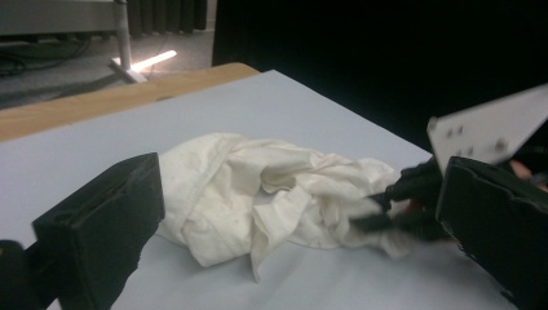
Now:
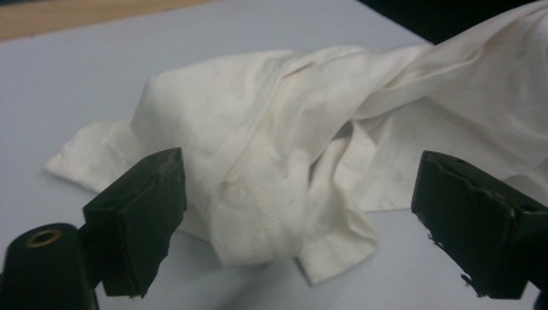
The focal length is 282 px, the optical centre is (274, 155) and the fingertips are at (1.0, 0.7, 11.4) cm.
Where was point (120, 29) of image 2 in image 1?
[131, 116]
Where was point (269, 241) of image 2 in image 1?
[228, 247]
